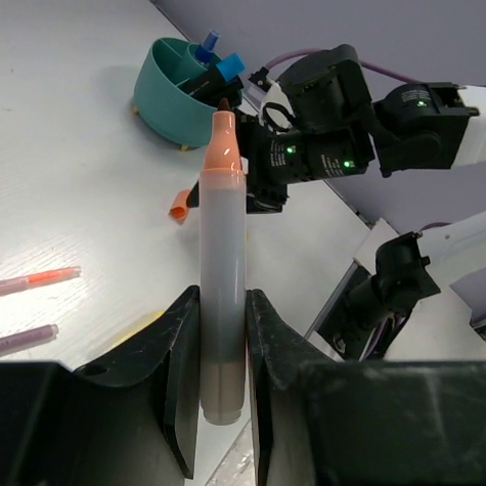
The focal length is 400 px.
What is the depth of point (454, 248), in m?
0.48
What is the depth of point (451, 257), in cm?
48.5
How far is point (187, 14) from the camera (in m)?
0.87
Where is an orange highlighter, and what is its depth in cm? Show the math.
Location: (221, 176)
Edge pixels: (199, 262), (244, 262)
Size in pixels = 244 − 199 = 45 px
Real size ≈ 1.4 cm
Depth = focal length × real size / size in pixels = 400 × 1.4 / 45 = 12.4 cm
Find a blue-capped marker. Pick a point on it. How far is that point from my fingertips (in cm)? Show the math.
Where the fingertips would meet: at (225, 295), depth ≈ 14.9 cm
Blue-capped marker: at (203, 53), depth ≈ 54.9 cm
Ahead = object depth − fingertip depth = 54.9 − 14.9 = 40.0 cm
Right of the fingertips ≈ -4.7 cm
Down from the fingertips ≈ -28.9 cm
Total distance = √(ahead² + right² + down²) = √(40.0² + (-4.7)² + (-28.9)²) = 49.6 cm
